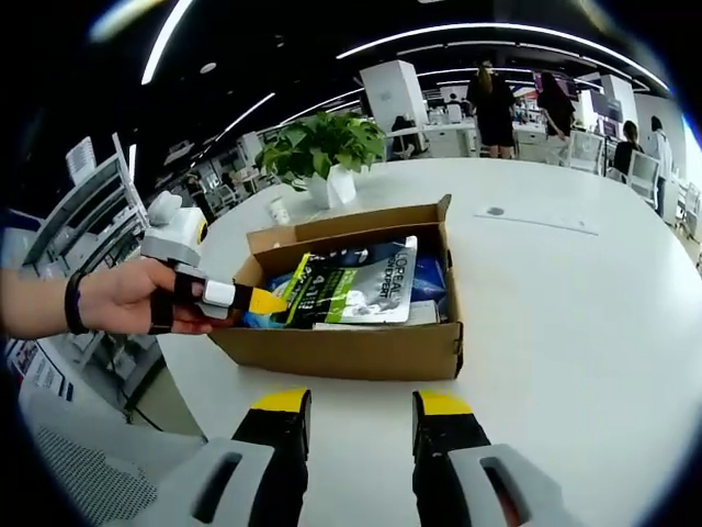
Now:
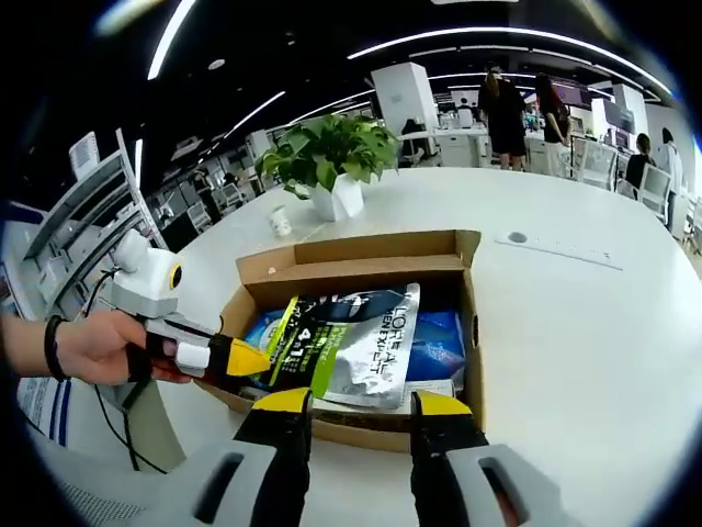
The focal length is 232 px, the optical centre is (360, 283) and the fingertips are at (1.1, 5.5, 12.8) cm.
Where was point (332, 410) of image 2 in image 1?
[347, 329]
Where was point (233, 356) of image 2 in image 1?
[254, 297]
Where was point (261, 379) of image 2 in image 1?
[278, 319]
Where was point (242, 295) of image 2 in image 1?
[252, 263]
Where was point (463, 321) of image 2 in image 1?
[441, 262]
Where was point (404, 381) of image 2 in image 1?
[409, 302]
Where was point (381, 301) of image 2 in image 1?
[385, 249]
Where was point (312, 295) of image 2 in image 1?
[322, 252]
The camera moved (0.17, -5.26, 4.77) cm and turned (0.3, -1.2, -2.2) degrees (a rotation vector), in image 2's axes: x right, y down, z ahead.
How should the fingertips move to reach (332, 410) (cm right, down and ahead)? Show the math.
Same point in image 1: (347, 329)
Lens distortion: too large to triangulate
Depth by eye: about 15.9 cm
Right of the camera: about -2.1 cm
Down from the camera: about 9.7 cm
From the fingertips = (right, down, depth) - fingertips = (-2.1, 9.7, 15.9) - (1.1, 5.5, 12.8) = (-3.2, 4.2, 3.1) cm
If I closed now, would that point be between the fingertips? no
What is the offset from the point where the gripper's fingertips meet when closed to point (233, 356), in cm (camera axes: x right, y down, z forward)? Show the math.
Same point in image 1: (254, 297)
Lens distortion: too large to triangulate
Depth by eye: about 18.4 cm
Right of the camera: about -11.7 cm
Down from the camera: about 6.7 cm
From the fingertips = (right, down, depth) - fingertips = (-11.7, 6.7, 18.4) - (1.1, 5.5, 12.8) = (-12.8, 1.2, 5.6) cm
If I closed now, would that point be between the fingertips? no
